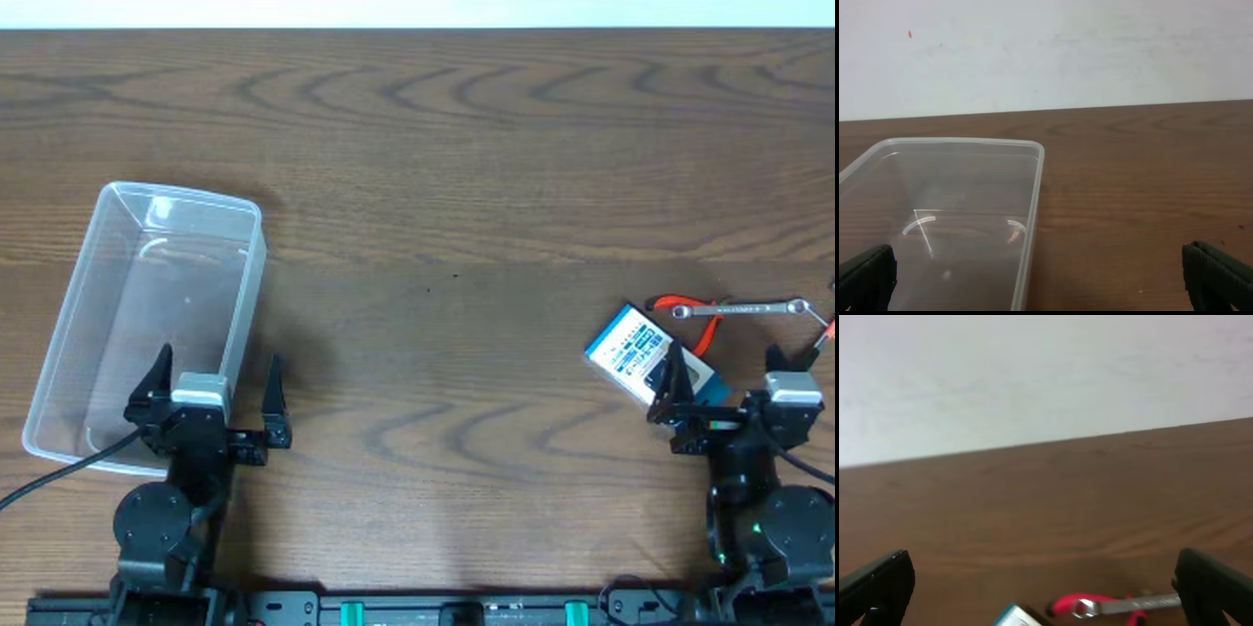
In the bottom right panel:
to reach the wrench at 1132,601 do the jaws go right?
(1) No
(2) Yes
(2)
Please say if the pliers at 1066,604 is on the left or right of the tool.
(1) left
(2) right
(2)
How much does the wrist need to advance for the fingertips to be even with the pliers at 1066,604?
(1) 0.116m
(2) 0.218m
(1)
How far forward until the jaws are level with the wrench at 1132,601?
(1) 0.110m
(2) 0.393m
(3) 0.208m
(1)
